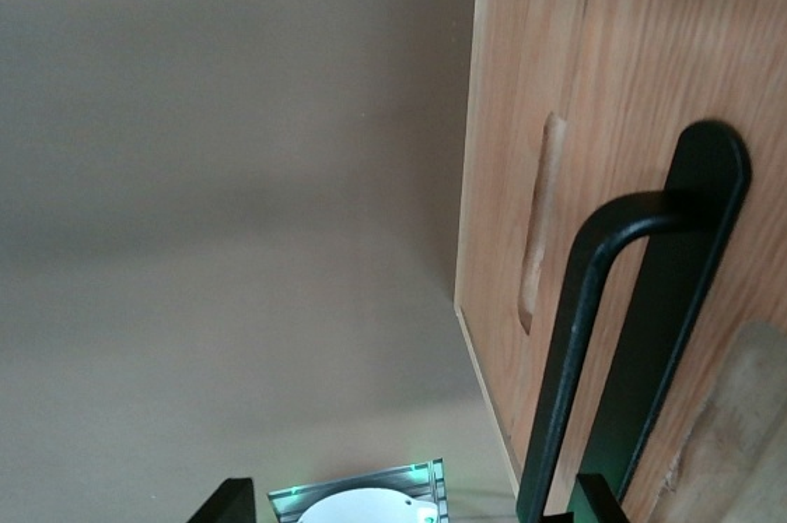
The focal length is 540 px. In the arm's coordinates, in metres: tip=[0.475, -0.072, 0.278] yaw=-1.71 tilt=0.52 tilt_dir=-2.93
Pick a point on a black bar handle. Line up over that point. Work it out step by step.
Black bar handle: at (630, 361)
Going straight down, the gripper lands at: (354, 126)
Gap right in the picture ≈ 0.080 m
Gap up in the picture ≈ 0.003 m
Picture right, in the arm's axes = (cos(yaw), sin(yaw)) = (cos(-1.71), sin(-1.71)) = (-0.139, -0.990)
Picture up, in the arm's axes = (-sin(yaw), cos(yaw)) = (0.990, -0.139)
Move = gap right · picture right + gap up · picture up = 0.080 · (-0.139, -0.990) + 0.003 · (0.990, -0.139) = (-0.008, -0.080) m
Target = tip + move = (0.475, -0.072) + (-0.008, -0.080) = (0.467, -0.152) m
Distance to move = √((-0.008)² + (-0.080)²) = 0.080 m
Lined up before moving (within 0.02 m)? 0.080 ≥ 0.02, so no
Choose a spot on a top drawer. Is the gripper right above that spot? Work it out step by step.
Top drawer: at (784, 151)
Going straight down, the gripper lands at: (354, 126)
Gap right in the picture ≈ 0.089 m
Gap up in the picture ≈ 0.089 m (measured parallel to the ground, though from here the point appears below the landing spot)
Picture right, in the arm's axes = (cos(yaw), sin(yaw)) = (cos(-1.71), sin(-1.71)) = (-0.139, -0.990)
Picture up, in the arm's axes = (-sin(yaw), cos(yaw)) = (0.990, -0.139)
Move = gap right · picture right + gap up · picture up = 0.089 · (-0.139, -0.990) + 0.089 · (0.990, -0.139) = (0.076, -0.100) m
Target = tip + move = (0.475, -0.072) + (0.076, -0.100) = (0.551, -0.172) m
Distance to move = √(0.076² + (-0.100)²) = 0.126 m
Lined up (within 0.02 m)? 0.126 ≥ 0.02, so no
